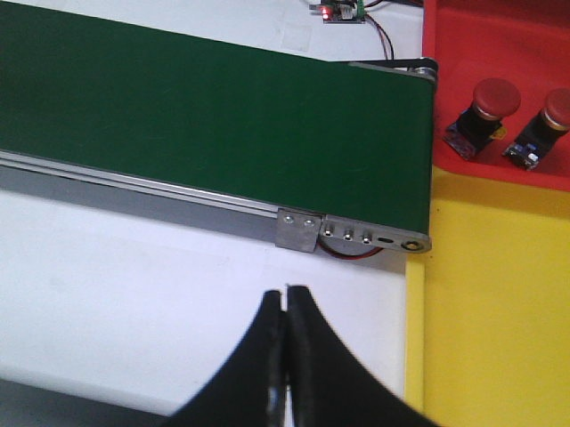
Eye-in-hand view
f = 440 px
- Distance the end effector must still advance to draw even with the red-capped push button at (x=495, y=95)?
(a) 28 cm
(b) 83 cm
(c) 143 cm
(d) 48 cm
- (a)
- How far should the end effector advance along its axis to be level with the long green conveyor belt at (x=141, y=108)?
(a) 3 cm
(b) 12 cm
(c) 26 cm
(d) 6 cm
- (c)
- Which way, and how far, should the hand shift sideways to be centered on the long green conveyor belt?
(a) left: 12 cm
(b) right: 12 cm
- (a)
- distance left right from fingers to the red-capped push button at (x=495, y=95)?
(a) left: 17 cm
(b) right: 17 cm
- (b)
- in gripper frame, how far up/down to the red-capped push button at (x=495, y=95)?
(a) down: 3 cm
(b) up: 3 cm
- (b)
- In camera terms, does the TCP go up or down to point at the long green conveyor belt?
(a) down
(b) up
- (b)
